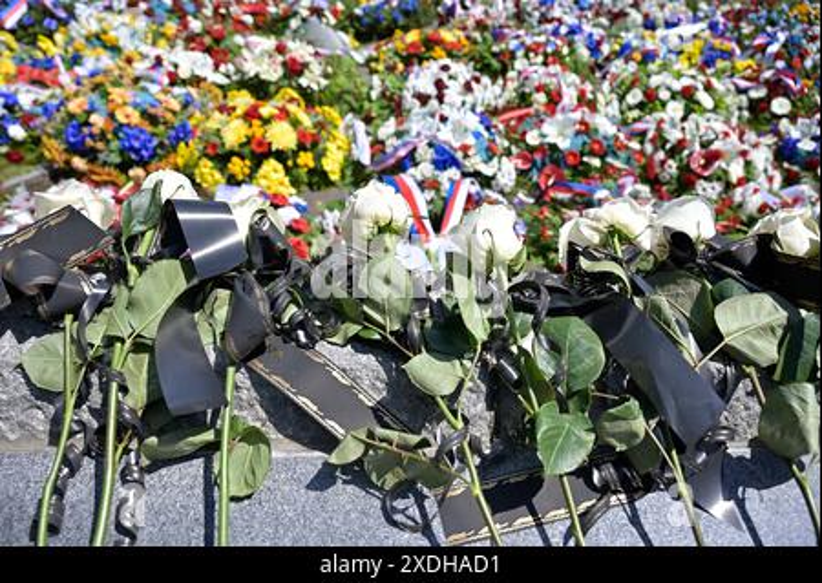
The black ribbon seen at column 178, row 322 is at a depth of 32 in.
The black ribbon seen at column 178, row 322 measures 2 in across.
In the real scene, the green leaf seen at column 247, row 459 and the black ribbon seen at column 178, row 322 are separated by 5 in, point to point.
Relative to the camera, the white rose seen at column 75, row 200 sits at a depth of 35 in.
